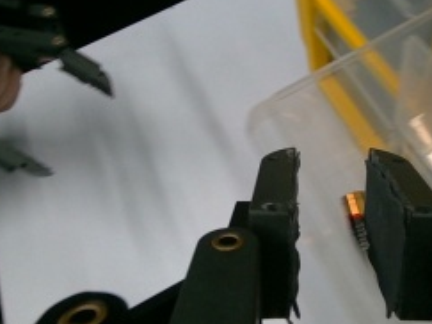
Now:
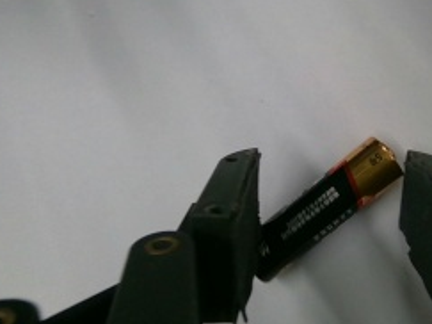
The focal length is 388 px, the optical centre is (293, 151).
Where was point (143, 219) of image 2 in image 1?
[135, 296]
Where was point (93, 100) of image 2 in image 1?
[122, 240]
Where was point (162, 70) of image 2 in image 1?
[154, 232]
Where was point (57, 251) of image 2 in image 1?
hidden
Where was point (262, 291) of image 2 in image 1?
out of view
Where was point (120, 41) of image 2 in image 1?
[137, 215]
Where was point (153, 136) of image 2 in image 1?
[145, 260]
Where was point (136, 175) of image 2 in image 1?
[135, 276]
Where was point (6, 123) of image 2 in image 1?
[79, 245]
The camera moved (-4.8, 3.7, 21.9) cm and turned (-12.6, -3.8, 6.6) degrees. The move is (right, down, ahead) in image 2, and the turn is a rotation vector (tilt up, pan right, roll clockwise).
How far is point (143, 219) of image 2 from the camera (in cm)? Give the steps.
Match in image 1: (135, 296)
Lens distortion: small
Without the rotation = (135, 296) rotated by (12.6, 3.8, -6.6) degrees = (184, 217)
Disparity in x = 184 - 143 = 41 px
Pixels from centre = 184 - 293 = -109 px
Depth = (focal length · move right - pixels from centre · move ahead) / disparity = (388 · (-4.8) - (-109) · 21.9) / 41 = (-1862.4 - (-2387.1)) / 41 = 524.7 / 41 = 12.8 cm
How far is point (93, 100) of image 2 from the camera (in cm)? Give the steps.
Match in image 1: (122, 240)
Lens distortion: small
Without the rotation = (122, 240) rotated by (12.6, 3.8, -6.6) degrees = (162, 169)
Disparity in x = 162 - 93 = 69 px
Pixels from centre = 162 - 293 = -131 px
Depth = (focal length · move right - pixels from centre · move ahead) / disparity = (388 · (-4.8) - (-131) · 21.9) / 69 = (-1862.4 - (-2868.9)) / 69 = 1006.5 / 69 = 14.6 cm
